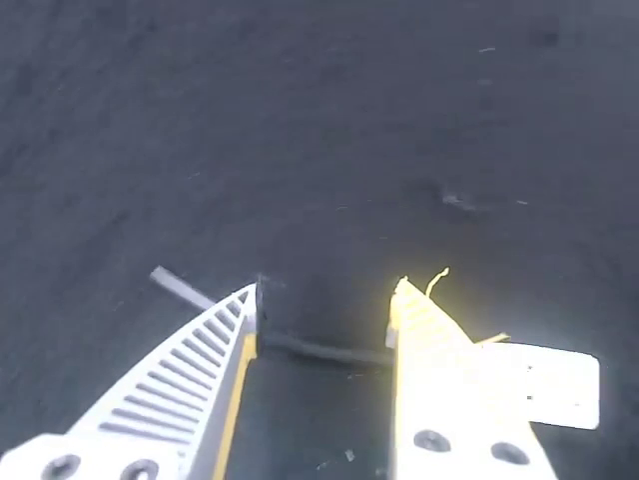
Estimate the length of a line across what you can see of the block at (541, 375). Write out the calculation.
True size ≈ 3.1 cm
Edge pixels: (535, 421), (546, 348)
Size in pixels = √((546 − 535)² + (421 − 348)²) = 74 px
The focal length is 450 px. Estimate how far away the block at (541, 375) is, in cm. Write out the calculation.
Distance from the camera = focal length × true size ÷ size in pixels = 450 × 3.1 ÷ 74 = 18.9 cm
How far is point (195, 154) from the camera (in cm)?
18.9
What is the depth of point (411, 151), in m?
0.21
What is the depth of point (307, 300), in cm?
18.3
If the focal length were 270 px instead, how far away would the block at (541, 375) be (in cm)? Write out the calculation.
Distance from the camera = focal length × true size ÷ size in pixels = 270 × 3.1 ÷ 74 = 11.3 cm
